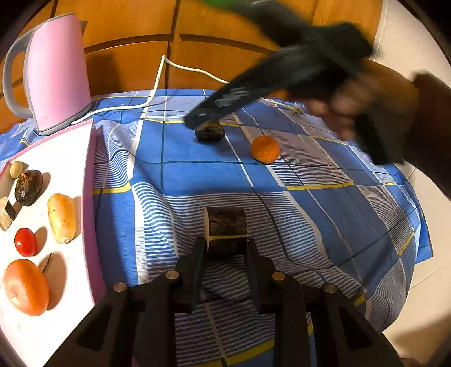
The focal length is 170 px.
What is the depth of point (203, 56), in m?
0.35
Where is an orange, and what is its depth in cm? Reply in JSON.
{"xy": [265, 149], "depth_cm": 21.0}
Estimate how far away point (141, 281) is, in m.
0.10
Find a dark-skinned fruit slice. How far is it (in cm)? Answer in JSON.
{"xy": [227, 225], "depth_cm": 11.1}
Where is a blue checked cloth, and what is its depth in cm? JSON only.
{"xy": [310, 225], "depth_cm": 16.5}
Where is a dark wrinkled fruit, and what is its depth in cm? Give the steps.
Location: (210, 132)
Endpoints: (194, 133), (225, 131)
Size in the image = sqrt((225 - 194)^2 + (133 - 131)^2) = 31 px
Real size ≈ 4.3 cm
Depth = focal length * real size / size in the image = 170 * 4.3 / 31 = 23.6 cm
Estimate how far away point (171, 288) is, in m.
0.07
